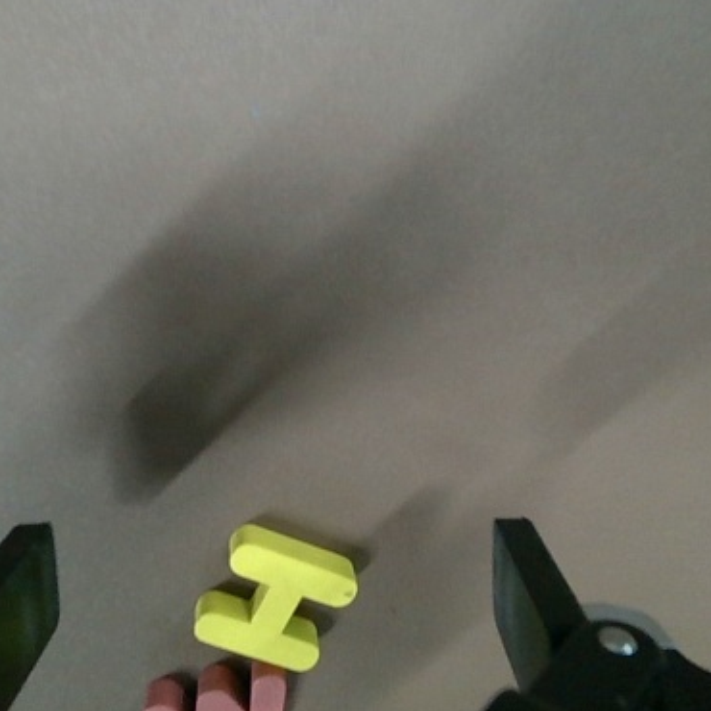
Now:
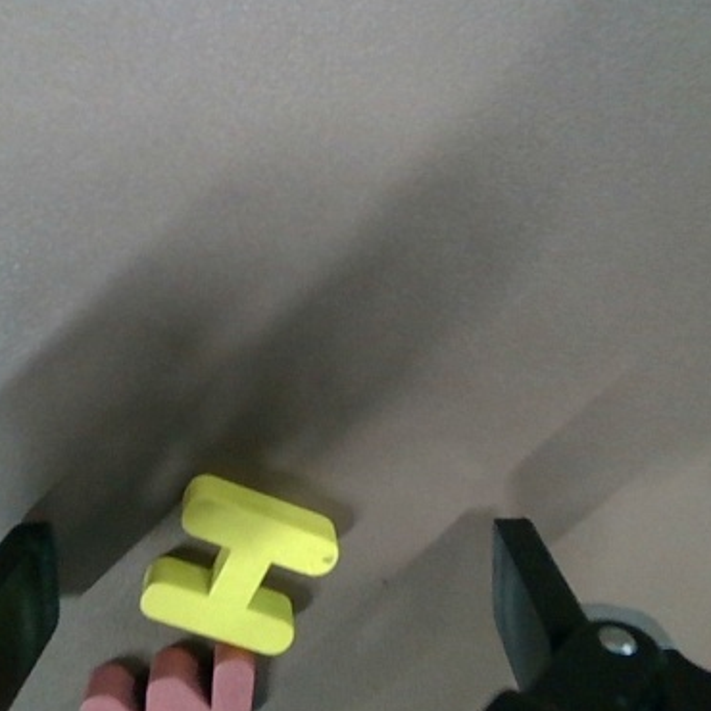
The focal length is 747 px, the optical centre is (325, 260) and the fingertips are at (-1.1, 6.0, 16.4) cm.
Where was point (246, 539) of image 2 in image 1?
[282, 578]
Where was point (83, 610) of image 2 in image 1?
[143, 633]
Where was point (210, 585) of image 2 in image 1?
[251, 614]
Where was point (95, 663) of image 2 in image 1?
[151, 678]
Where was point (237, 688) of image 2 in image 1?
[271, 699]
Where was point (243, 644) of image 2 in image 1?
[276, 662]
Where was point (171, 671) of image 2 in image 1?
[217, 684]
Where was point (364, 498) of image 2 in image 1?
[377, 541]
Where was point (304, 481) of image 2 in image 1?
[329, 528]
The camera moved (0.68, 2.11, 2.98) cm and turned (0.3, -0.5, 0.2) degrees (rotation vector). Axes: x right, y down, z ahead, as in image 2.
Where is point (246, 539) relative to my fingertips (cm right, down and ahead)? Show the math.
Same point in image 1: (282, 578)
Lens distortion: small
With the camera's turn undone = (282, 578) rotated by (-0.3, 0.5, -0.2) degrees = (290, 583)
Shift in x = 290 - 246 = 44 px
Pixels from centre = 290 - 325 = -35 px
Depth = (focal length * move right - pixels from centre * move ahead) / shift = (747 * 0.68 - (-35) * 2.98) / 44 = (507.96 - (-104.3)) / 44 = 612.26 / 44 = 13.9 cm
Right of the camera = (x - centre x) * depth / focal length = (246 - 325) * 13.9 / 747 = -1.5 cm
Down from the camera = (y - centre y) * depth / focal length = (539 - 260) * 13.9 / 747 = 5.2 cm
Offset = (right, down, depth) - fingertips = (-1.5, 5.2, 13.9) - (-1.1, 6.0, 16.4) = (-0.4, -0.8, -2.5) cm
Between the fingers? maybe
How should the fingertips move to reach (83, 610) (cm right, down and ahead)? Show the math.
Same point in image 1: (143, 633)
Lens distortion: small
With the camera's turn undone = (143, 633) rotated by (-0.3, 0.5, -0.2) degrees = (151, 638)
Shift in x = 151 - 83 = 68 px
Pixels from centre = 151 - 325 = -174 px
Depth = (focal length * move right - pixels from centre * move ahead) / shift = (747 * 0.68 - (-174) * 2.98) / 68 = (507.96 - (-518.52)) / 68 = 1026.48 / 68 = 15.1 cm
Right of the camera = (x - centre x) * depth / focal length = (83 - 325) * 15.1 / 747 = -4.9 cm
Down from the camera = (y - centre y) * depth / focal length = (610 - 260) * 15.1 / 747 = 7.1 cm
Offset = (right, down, depth) - fingertips = (-4.9, 7.1, 15.1) - (-1.1, 6.0, 16.4) = (-3.8, 1.1, -1.3) cm
Between the fingers? maybe
